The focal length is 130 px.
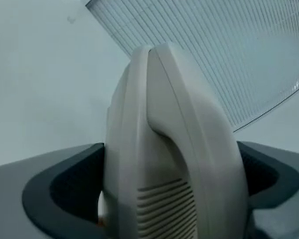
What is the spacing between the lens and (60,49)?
23.8cm

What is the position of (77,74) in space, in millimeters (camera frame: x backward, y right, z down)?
(-262, -157, -86)

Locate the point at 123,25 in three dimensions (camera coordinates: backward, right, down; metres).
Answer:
(-0.436, -0.115, -0.357)

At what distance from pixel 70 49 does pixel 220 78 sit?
63.0 cm

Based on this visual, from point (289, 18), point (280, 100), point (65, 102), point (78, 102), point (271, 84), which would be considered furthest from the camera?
point (280, 100)

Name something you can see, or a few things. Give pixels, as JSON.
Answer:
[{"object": "cream handset", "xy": [175, 181]}]

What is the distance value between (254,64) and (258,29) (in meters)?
0.186

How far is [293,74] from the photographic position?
0.513 metres

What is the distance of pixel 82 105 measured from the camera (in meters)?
0.250

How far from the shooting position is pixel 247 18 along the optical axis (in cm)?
35.4

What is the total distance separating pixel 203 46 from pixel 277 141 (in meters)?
0.853

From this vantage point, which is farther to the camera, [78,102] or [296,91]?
[296,91]

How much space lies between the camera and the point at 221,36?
16.99 inches

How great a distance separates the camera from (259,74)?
540 millimetres

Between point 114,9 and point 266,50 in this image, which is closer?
point 114,9

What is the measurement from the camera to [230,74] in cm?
55.9

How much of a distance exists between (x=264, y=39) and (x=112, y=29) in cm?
71.3

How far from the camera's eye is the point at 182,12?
38.4cm
